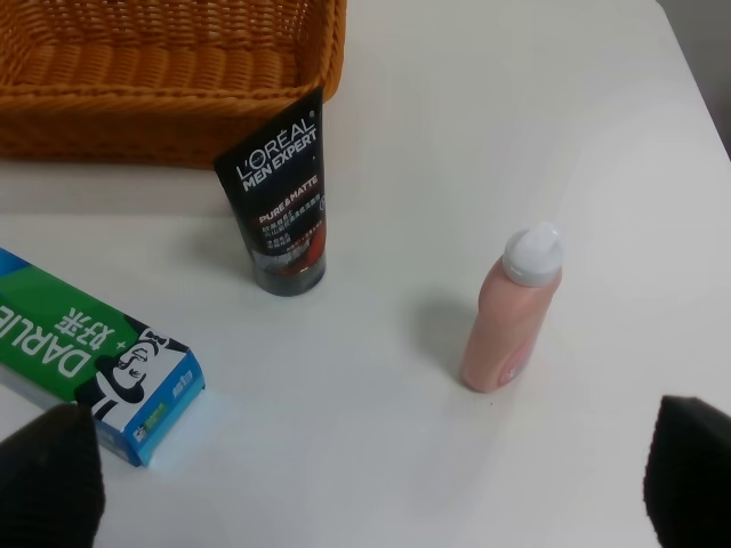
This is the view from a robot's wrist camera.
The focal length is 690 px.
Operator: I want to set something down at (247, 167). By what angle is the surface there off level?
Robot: About 74°.
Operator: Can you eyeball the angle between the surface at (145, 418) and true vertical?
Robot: About 8°.
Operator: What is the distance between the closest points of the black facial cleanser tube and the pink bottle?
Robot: About 10.7 cm.
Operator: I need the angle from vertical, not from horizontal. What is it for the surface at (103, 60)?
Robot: About 88°.
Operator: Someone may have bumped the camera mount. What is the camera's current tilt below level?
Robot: About 53°.
